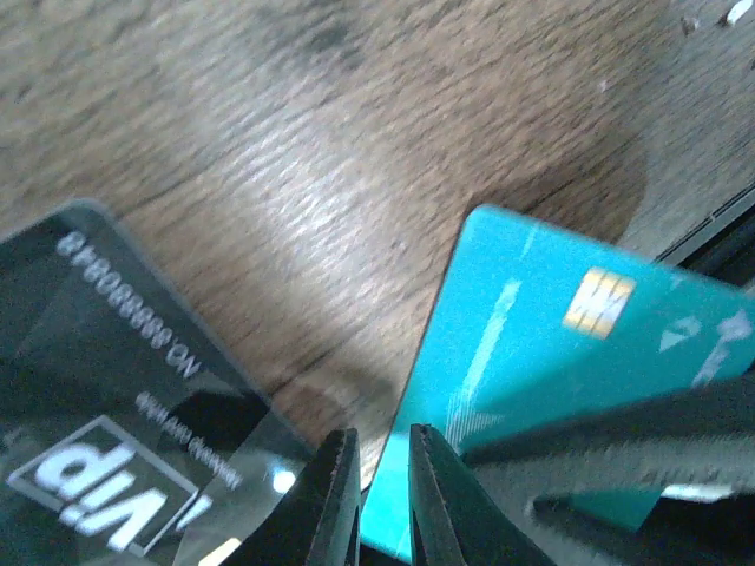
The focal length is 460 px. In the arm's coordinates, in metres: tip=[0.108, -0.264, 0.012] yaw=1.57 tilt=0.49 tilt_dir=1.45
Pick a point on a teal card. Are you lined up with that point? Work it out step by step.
Teal card: at (557, 324)
Going straight down, the gripper lands at: (370, 434)
Offset right in the picture ≈ 0.031 m
Offset up in the picture ≈ 0.028 m
Picture right, in the arm's axes = (cos(yaw), sin(yaw)) = (cos(1.57), sin(1.57)) = (0.001, 1.000)
Picture up, in the arm's axes = (-sin(yaw), cos(yaw)) = (-1.000, 0.001)
Move = offset right · picture right + offset up · picture up = 0.031 · (0.001, 1.000) + 0.028 · (-1.000, 0.001) = (-0.028, 0.031) m
New position = tip + move = (0.108, -0.264) + (-0.028, 0.031) = (0.080, -0.233) m
Distance to move = √((-0.028)² + 0.031²) = 0.042 m
Lined up (within 0.02 m)? 0.042 ≥ 0.02, so no
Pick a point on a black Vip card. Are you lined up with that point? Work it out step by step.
Black Vip card: at (145, 454)
Going straight down, the gripper lands at: (370, 434)
Offset right in the picture ≈ -0.041 m
Offset up in the picture ≈ 0.016 m, after correcting for the viewing angle (in raw pixels, the point is below the landing spot)
Picture right, in the arm's axes = (cos(yaw), sin(yaw)) = (cos(1.57), sin(1.57)) = (0.001, 1.000)
Picture up, in the arm's axes = (-sin(yaw), cos(yaw)) = (-1.000, 0.001)
Move = offset right · picture right + offset up · picture up = -0.041 · (0.001, 1.000) + 0.016 · (-1.000, 0.001) = (-0.016, -0.041) m
New position = tip + move = (0.108, -0.264) + (-0.016, -0.041) = (0.092, -0.305) m
Distance to move = √((-0.016)² + (-0.041)²) = 0.044 m
Lined up (within 0.02 m)? 0.044 ≥ 0.02, so no
